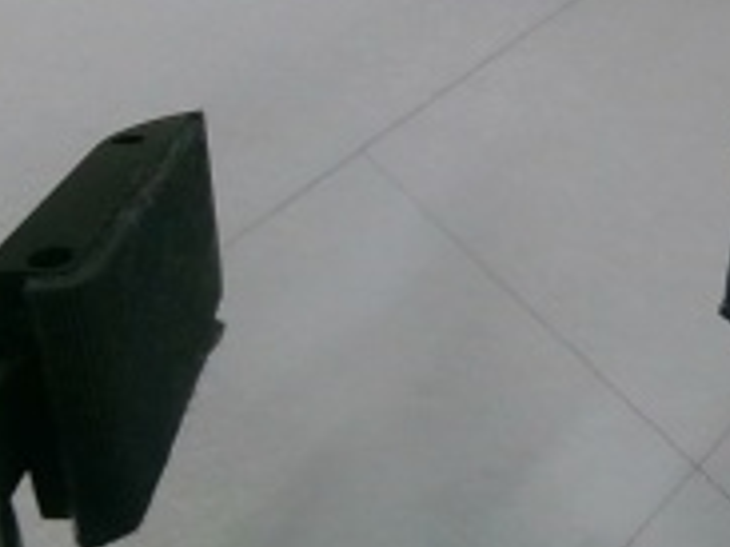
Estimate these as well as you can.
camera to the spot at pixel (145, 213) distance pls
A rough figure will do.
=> 9cm
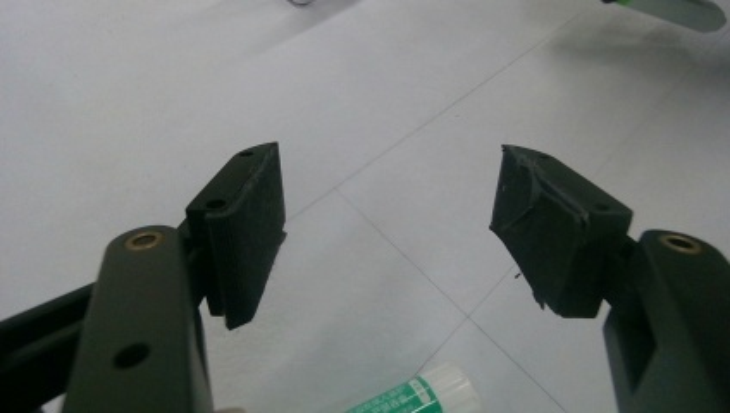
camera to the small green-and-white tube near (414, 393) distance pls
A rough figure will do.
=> 13cm
